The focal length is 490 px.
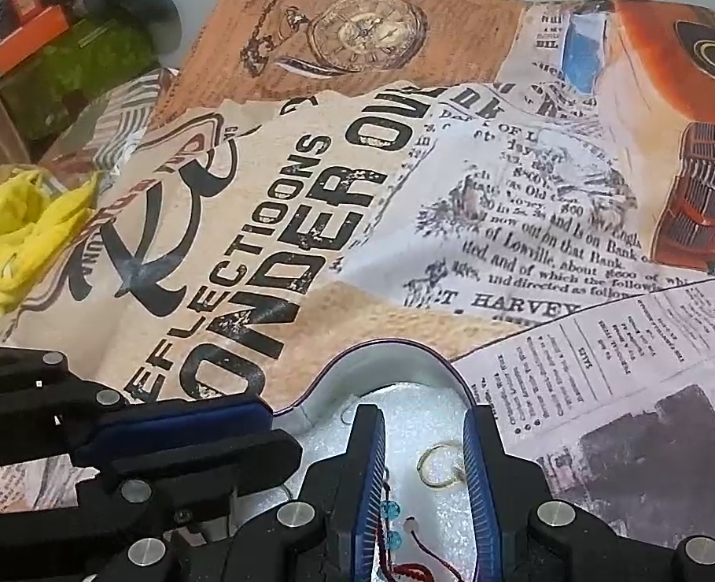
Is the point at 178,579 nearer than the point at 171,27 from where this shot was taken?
Yes

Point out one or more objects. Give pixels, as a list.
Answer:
- gold hoop (442, 464)

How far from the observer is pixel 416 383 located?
0.172m

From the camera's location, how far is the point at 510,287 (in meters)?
0.219

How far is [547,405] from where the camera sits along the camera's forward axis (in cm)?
16.8

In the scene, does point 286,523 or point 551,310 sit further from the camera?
point 551,310

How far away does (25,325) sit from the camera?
0.784 ft

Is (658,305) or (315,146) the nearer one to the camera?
(658,305)

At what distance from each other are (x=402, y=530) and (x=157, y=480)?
71 mm

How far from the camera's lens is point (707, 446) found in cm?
13.5

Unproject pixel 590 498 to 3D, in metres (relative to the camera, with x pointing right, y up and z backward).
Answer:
(0.077, -0.070, -0.139)

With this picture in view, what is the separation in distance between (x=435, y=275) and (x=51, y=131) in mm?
1675

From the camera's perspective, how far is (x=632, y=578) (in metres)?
0.058

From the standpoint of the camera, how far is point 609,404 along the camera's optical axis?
160 mm

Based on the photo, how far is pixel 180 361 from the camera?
218 millimetres

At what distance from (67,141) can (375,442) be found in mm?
1192

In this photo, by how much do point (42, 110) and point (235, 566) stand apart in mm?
1748

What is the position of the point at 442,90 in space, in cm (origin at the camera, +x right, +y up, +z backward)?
(5.7, 14.1, -31.8)
